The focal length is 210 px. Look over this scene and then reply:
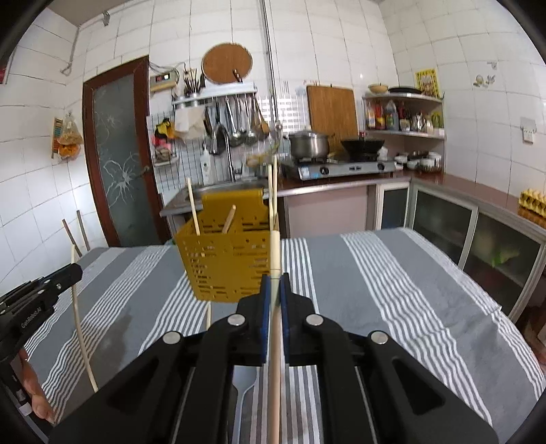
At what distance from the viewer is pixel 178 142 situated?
131.4cm

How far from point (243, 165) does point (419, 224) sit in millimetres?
1315

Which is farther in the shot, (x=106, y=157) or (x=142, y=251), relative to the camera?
(x=106, y=157)

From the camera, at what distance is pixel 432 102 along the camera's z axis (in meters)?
1.159

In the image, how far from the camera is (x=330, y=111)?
1.458 metres

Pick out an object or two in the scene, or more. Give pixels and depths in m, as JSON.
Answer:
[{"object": "grey spoon", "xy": [244, 386], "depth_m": 0.187}, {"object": "loose chopstick", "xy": [208, 315], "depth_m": 0.297}]

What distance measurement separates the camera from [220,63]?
1.152 meters

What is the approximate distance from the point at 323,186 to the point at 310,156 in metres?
0.252

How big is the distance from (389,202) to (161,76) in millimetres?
1800

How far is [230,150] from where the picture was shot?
1305 mm

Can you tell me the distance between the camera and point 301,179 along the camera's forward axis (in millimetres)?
1075

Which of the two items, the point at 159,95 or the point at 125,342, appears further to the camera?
the point at 159,95

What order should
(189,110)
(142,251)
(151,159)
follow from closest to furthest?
1. (142,251)
2. (189,110)
3. (151,159)

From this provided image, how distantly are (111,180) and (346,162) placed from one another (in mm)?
1739

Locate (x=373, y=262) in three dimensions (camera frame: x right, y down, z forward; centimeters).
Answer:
(19.8, 7.6, 38.1)

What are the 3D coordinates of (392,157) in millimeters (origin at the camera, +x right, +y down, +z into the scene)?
(1146, -644, 1719)

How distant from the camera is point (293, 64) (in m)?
1.282

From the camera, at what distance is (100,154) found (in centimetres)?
118.2
